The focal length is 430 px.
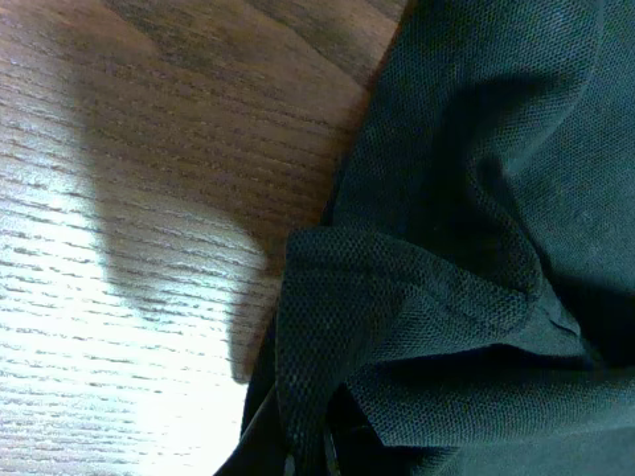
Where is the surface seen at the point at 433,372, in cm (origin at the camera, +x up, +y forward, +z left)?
(-3.7, 11.9, -3.2)

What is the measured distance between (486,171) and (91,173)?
0.100 m

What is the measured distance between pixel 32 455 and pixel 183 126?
10.4cm

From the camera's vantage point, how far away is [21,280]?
0.335ft

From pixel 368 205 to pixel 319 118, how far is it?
27 millimetres

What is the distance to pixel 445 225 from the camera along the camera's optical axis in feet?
0.397

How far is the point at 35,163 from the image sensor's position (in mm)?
94

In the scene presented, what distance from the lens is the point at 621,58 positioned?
121mm

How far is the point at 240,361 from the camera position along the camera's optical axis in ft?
0.419

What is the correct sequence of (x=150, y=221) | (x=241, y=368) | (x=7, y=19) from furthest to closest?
(x=241, y=368) > (x=150, y=221) > (x=7, y=19)

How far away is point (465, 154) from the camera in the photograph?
115 mm

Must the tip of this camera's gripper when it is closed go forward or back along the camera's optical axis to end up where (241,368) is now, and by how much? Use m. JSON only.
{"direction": "forward", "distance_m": 0.033}

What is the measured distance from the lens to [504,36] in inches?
4.16

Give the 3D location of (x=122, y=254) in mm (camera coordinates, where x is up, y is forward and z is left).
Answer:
(-4, 107, 49)

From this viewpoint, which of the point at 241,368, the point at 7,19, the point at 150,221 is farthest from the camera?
the point at 241,368

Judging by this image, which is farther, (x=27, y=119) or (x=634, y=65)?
(x=634, y=65)

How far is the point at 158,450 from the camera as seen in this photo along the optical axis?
5.17 inches

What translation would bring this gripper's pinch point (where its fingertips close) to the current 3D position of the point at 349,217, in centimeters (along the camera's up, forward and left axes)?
(3.9, 2.1, -1.1)

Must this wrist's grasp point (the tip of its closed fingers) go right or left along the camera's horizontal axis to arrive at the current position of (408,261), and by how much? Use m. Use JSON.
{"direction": "right", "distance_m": 0.023}

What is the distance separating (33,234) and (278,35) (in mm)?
74

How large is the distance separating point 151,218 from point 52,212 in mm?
22

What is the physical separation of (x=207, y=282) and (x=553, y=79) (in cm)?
10.5

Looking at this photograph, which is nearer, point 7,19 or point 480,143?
point 7,19

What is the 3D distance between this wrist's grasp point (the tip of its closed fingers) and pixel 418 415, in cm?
3.7

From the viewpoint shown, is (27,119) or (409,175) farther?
(409,175)

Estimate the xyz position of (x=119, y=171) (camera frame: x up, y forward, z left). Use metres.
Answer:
(0.016, 0.099, 0.046)

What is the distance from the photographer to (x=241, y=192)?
109 mm
